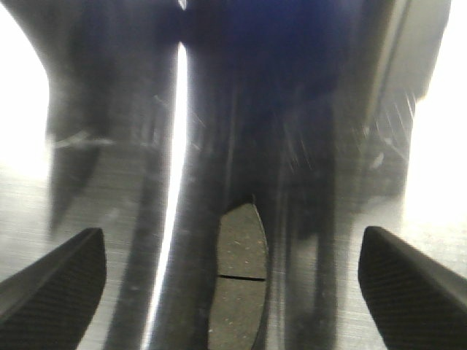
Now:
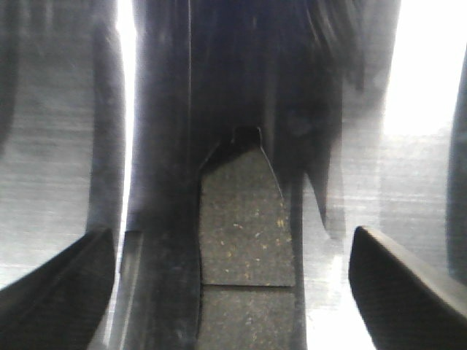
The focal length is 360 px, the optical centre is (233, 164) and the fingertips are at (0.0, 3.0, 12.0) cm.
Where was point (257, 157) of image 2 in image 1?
[249, 207]
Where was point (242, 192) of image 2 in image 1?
[241, 224]
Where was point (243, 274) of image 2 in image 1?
[238, 270]
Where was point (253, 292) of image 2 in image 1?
[243, 280]
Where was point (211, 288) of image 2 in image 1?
[221, 277]
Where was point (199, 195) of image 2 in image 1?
[219, 226]
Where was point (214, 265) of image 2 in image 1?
[224, 264]
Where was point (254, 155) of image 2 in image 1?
[247, 206]
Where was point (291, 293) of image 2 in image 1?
[263, 283]
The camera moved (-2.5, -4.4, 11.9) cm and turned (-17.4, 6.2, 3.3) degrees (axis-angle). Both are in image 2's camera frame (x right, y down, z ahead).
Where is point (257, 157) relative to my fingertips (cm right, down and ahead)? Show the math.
Same point in image 1: (249, 207)
Lens distortion: small
With the camera's turn undone = (249, 207) rotated by (17.4, -6.2, -3.3) degrees = (209, 97)
Disparity in y = 97 − 157 = -60 px
Pixels from centre = 97 − 164 = -67 px
Depth = (focal length × move down − pixels from centre × move ahead) ÷ disparity = (360 × (-4.4) − (-67) × 11.9) ÷ (-60) = (-1584 − (-797.3)) ÷ (-60) = -786.7 ÷ (-60) = 13.1 cm
Right of the camera = (x − centre x) × depth ÷ focal length = (257 − 233) × 13.1 ÷ 360 = 0.9 cm
Down from the camera = (y − centre y) × depth ÷ focal length = (157 − 164) × 13.1 ÷ 360 = -0.3 cm
From the fingertips = (right, down, depth) − fingertips = (0.9, -0.3, 13.1) − (0.0, 3.0, 12.0) = (0.9, -3.3, 1.1) cm
Between the fingers? no
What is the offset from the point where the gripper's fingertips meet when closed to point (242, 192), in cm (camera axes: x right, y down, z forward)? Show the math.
Same point in image 1: (241, 224)
Lens distortion: small
With the camera's turn undone = (241, 224) rotated by (17.4, -6.2, -3.3) degrees = (202, 114)
Disparity in y = 114 − 192 = -78 px
Pixels from centre = 114 − 164 = -50 px
Depth = (focal length × move down − pixels from centre × move ahead) ÷ disparity = (360 × (-4.4) − (-50) × 11.9) ÷ (-78) = (-1584 − (-595)) ÷ (-78) = -989 ÷ (-78) = 12.7 cm
Right of the camera = (x − centre x) × depth ÷ focal length = (242 − 233) × 12.7 ÷ 360 = 0.3 cm
Down from the camera = (y − centre y) × depth ÷ focal length = (192 − 164) × 12.7 ÷ 360 = 1.0 cm
From the fingertips = (right, down, depth) − fingertips = (0.3, 1.0, 12.7) − (0.0, 3.0, 12.0) = (0.3, -2.0, 0.7) cm
Between the fingers? maybe
